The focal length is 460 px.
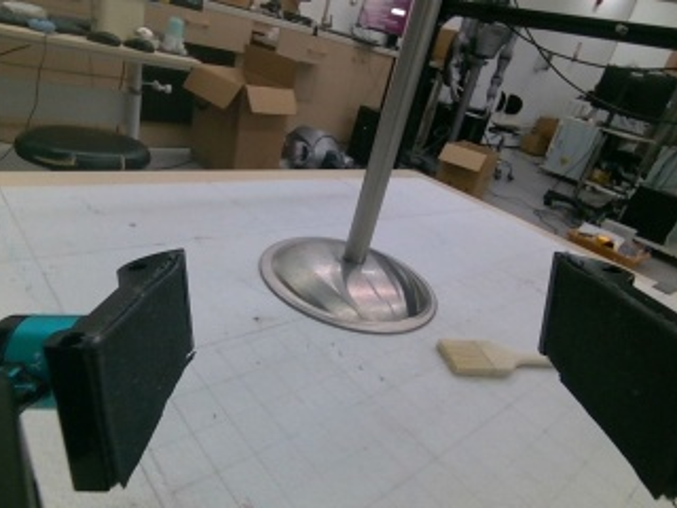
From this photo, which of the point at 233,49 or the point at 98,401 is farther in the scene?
the point at 233,49

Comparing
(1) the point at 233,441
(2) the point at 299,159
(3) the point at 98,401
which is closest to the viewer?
(3) the point at 98,401

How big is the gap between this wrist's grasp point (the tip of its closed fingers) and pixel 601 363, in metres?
0.053

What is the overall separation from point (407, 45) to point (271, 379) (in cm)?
23.1

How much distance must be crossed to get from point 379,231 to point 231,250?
0.183 metres

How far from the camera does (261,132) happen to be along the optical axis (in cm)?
235.2

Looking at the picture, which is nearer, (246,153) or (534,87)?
(246,153)

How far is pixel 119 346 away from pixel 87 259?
291 millimetres

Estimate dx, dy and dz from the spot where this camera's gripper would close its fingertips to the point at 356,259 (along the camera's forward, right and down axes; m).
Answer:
(0.260, 0.009, -0.003)

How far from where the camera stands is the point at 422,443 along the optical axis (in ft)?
0.795

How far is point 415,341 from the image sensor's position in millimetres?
329

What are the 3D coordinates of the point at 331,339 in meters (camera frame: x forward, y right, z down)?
(0.305, -0.005, 0.057)

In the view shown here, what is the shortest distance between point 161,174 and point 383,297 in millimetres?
300

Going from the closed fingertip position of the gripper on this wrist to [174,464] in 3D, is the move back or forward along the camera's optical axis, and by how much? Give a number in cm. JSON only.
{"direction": "forward", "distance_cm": 8.1}

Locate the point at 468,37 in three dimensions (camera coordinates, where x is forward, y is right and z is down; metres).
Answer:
(3.475, 0.975, -1.632)

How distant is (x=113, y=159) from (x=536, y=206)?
118.41 inches

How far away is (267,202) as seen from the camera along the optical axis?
1.650 feet

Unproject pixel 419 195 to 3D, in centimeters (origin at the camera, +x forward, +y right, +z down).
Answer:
(67.5, 11.8, -8.5)

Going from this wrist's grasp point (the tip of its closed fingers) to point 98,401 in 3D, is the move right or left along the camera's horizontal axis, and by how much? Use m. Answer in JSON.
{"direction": "left", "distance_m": 0.039}

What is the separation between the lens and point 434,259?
474 millimetres

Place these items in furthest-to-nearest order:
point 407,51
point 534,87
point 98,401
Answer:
1. point 534,87
2. point 407,51
3. point 98,401

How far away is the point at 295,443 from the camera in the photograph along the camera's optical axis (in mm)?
221

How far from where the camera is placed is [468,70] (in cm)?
352.8

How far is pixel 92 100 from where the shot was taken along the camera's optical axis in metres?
1.903

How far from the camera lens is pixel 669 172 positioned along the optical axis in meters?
3.227

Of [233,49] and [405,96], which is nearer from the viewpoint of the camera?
[405,96]

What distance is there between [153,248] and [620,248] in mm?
2975
